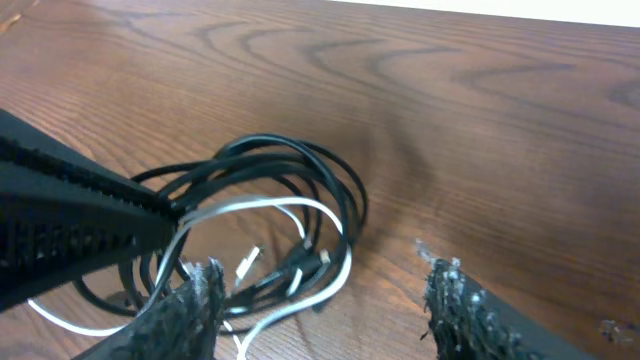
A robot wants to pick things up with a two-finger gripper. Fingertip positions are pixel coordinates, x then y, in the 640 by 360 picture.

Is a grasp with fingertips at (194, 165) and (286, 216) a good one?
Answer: Yes

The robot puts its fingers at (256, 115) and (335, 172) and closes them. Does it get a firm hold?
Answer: No

